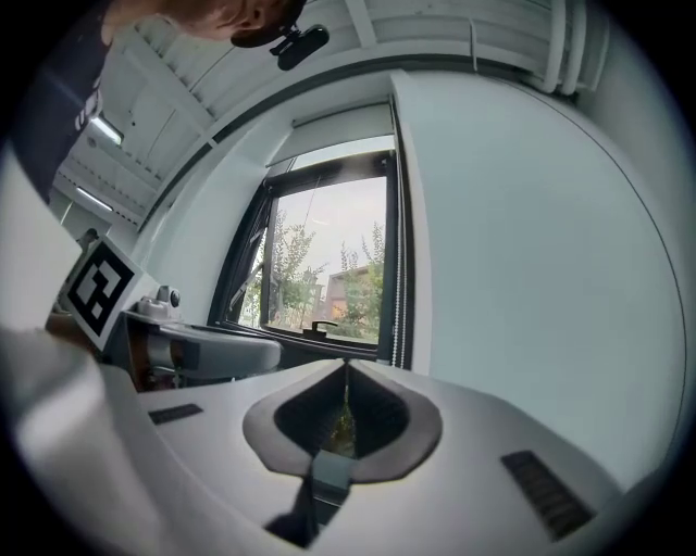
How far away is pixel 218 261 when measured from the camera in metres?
0.61

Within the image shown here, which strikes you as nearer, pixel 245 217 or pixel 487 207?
pixel 487 207

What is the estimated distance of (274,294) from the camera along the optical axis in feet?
2.54

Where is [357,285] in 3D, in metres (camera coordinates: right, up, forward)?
(0.023, -0.023, 0.658)

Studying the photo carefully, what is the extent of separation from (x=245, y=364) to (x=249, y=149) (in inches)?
42.50

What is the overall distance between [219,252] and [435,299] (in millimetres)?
829

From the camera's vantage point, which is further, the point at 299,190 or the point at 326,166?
the point at 299,190

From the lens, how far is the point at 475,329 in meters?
0.12

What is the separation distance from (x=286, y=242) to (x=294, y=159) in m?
0.52

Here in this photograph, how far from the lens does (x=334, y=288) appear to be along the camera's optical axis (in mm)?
685

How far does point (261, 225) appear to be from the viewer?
0.80m

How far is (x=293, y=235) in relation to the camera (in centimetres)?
79.7

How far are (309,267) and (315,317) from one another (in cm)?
22.8

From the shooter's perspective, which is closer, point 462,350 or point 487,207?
point 462,350

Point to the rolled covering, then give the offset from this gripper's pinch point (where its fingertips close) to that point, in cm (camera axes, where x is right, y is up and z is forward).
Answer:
(336, 131), offset (-7.6, 87.3, 62.0)

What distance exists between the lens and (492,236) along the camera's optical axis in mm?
138

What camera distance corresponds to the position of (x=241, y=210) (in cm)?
70.2

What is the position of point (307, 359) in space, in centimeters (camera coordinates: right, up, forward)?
(-12.4, -22.7, 42.5)
